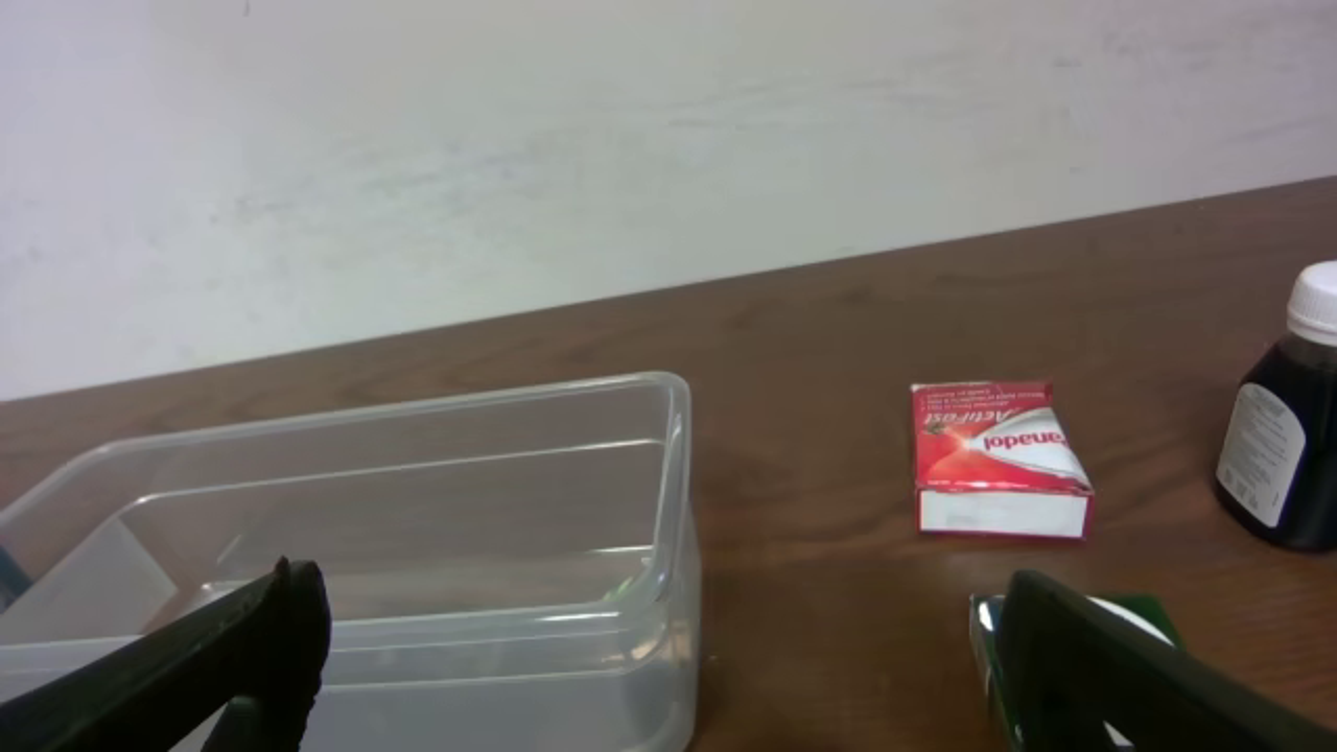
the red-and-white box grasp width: 6.7 centimetres
